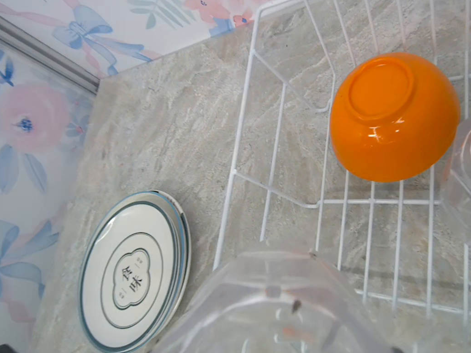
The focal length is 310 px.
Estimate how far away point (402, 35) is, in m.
0.341
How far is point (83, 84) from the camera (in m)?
0.697
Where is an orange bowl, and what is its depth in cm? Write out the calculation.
Pixel: (397, 103)
Edge pixels: (330, 117), (459, 117)
Apparent size = 459 - 330 = 129 px
Actual size ≈ 10.7 cm
Depth = focal length * actual size / apparent size = 310 * 10.7 / 129 = 25.7 cm
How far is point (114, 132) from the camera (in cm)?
59.8
